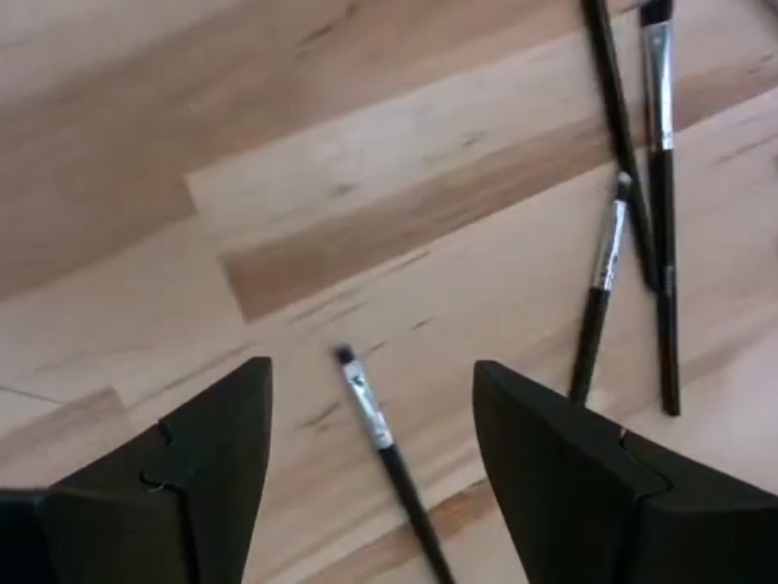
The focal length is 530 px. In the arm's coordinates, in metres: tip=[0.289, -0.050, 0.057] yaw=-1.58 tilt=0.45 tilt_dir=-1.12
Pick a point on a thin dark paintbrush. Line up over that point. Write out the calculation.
Thin dark paintbrush: pixel (354, 372)
Going straight down, the gripper lands at: (288, 336)
Gap right in the image ≈ 0.021 m
Gap up in the image ≈ -0.013 m
Image right, in the arm's axes = (cos(yaw), sin(yaw)) = (cos(-1.58), sin(-1.58)) = (-0.009, -1.000)
Image up, in the arm's axes = (-sin(yaw), cos(yaw)) = (1.000, -0.009)
Move = gap right × image right + gap up × image up = 0.021 × (-0.009, -1.000) + (-0.013) × (1.000, -0.009) = (-0.013, -0.021) m
New position = tip + move = (0.289, -0.050) + (-0.013, -0.021) = (0.276, -0.071) m
Distance to move = √((-0.013)² + (-0.021)²) = 0.025 m
Lined up before moving (within 0.02 m)? 0.025 ≥ 0.02, so no
